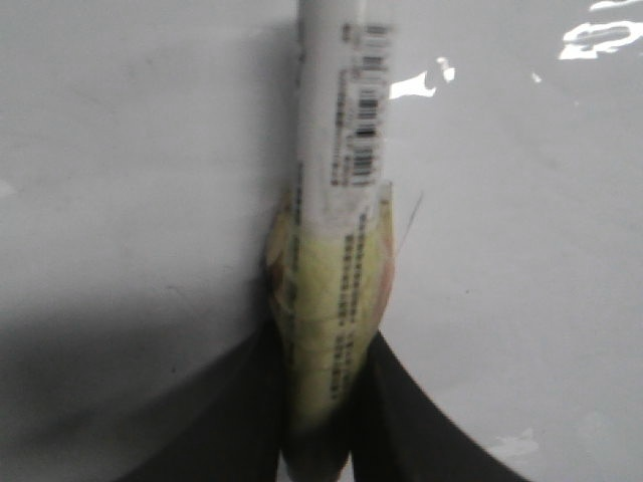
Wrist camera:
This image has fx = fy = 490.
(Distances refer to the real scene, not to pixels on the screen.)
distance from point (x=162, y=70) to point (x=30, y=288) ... 54 mm.
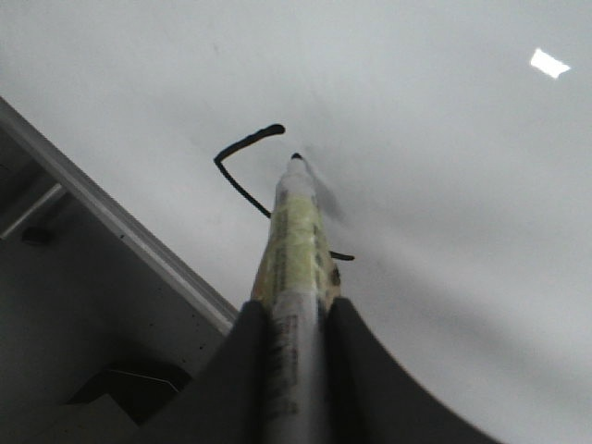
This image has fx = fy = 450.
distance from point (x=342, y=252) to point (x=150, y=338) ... 1024 mm.
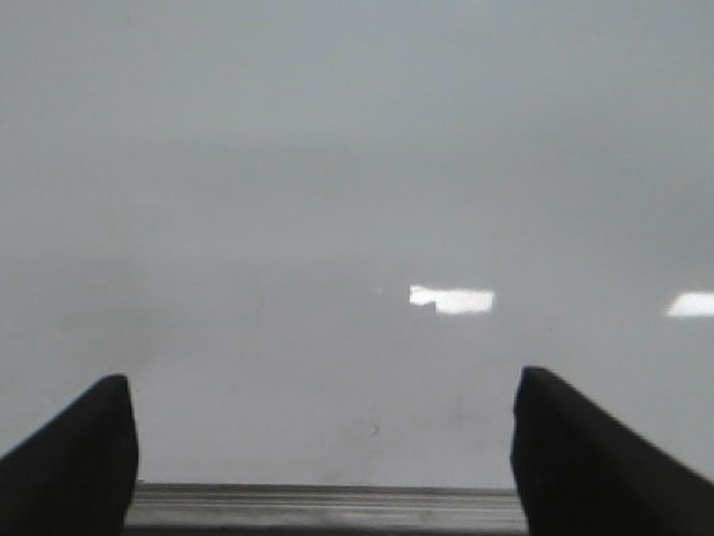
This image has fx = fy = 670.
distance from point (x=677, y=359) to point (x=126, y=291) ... 243 mm.
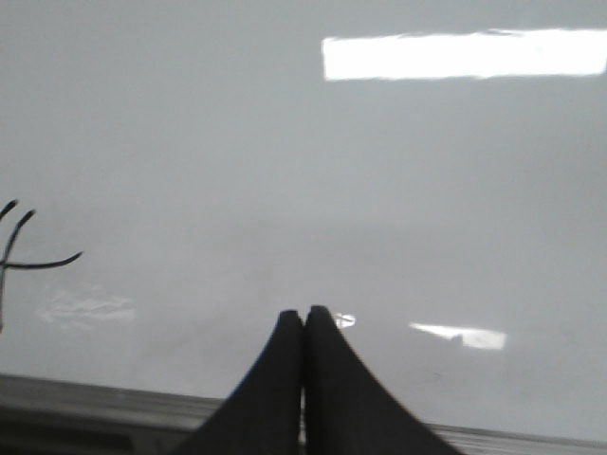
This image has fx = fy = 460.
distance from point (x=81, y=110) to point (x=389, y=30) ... 210 mm.
